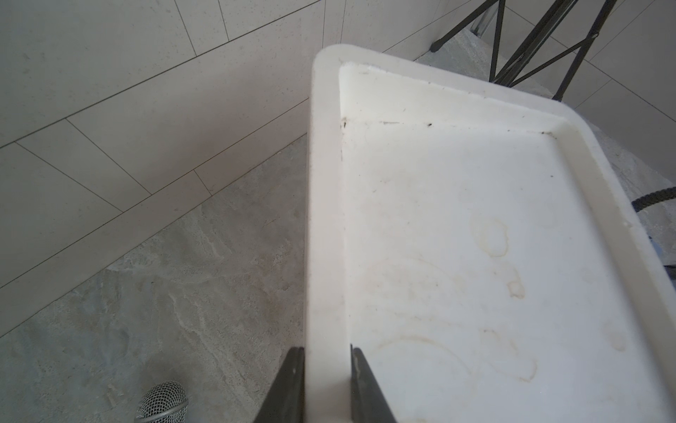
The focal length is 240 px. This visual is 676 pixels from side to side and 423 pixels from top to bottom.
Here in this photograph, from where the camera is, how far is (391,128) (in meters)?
0.14

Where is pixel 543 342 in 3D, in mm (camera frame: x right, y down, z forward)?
(103, 54, 113)

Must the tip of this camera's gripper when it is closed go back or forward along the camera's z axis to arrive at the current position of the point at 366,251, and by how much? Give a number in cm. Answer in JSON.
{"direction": "forward", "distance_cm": 2.0}

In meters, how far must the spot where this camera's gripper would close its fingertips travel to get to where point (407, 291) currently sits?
0.04

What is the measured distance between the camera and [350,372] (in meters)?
0.07

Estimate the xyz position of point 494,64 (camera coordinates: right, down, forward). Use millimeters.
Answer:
(361, -319, 511)

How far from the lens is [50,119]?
19.7cm

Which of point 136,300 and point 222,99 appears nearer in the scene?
point 222,99

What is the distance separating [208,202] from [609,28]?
0.91 metres

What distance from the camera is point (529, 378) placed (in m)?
0.11

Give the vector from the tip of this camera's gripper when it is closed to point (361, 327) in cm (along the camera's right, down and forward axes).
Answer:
(1.5, -0.7, 0.8)

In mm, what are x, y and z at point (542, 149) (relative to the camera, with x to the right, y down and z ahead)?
(148, -47, 163)

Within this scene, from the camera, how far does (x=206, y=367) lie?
300 mm

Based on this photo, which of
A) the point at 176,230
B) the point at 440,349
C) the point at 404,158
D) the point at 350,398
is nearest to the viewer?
the point at 350,398

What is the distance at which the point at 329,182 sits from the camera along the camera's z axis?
98 mm

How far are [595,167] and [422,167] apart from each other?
0.396 feet

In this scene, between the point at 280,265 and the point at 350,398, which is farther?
the point at 280,265

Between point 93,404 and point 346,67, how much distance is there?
42.6cm

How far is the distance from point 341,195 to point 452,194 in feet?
0.25

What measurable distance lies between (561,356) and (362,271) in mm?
102

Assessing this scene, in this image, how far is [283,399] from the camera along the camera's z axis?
0.07m

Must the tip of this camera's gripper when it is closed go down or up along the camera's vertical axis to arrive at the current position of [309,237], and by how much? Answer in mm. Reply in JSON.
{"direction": "up", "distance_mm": 45}

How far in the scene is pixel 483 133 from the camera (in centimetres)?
15.7

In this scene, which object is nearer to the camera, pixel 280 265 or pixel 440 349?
pixel 440 349

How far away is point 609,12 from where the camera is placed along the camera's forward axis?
0.37 m

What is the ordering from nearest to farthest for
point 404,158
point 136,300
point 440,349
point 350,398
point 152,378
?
point 350,398, point 440,349, point 404,158, point 152,378, point 136,300

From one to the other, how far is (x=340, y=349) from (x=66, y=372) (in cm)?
40.6
